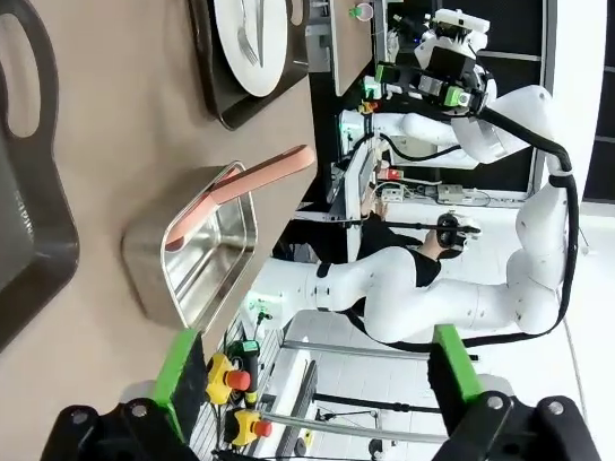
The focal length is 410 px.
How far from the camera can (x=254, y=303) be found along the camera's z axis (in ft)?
3.070

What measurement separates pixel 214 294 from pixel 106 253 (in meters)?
0.140

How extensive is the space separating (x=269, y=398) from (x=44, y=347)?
3.060 ft

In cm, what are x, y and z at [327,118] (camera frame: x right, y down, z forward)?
(8.8, -50.2, 179.0)

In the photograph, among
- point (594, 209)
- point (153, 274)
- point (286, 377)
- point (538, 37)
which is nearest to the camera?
point (153, 274)

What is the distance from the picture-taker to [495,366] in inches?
111.48

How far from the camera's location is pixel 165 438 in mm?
92

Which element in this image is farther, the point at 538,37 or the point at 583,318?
the point at 538,37

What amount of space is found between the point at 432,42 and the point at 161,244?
460mm

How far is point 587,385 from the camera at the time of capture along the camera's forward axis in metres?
2.428

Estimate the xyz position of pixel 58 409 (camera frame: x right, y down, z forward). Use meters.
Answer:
(-0.197, 0.142, 0.262)

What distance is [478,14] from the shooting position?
11.850 feet

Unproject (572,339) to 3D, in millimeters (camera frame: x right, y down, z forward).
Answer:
(2178, 909, 2817)

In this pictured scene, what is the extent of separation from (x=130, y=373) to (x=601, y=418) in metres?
3.151

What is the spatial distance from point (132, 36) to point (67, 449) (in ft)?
1.149

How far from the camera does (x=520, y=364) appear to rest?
2.780m

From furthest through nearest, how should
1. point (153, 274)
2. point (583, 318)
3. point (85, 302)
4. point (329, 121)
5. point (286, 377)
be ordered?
point (583, 318)
point (329, 121)
point (286, 377)
point (153, 274)
point (85, 302)

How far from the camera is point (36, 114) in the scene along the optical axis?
0.782 feet

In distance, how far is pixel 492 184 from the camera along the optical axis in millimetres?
4571

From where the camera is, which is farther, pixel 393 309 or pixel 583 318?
pixel 583 318

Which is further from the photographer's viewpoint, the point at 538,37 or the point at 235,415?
the point at 538,37

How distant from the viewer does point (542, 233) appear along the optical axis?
65.2 cm

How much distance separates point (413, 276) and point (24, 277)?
2.478ft
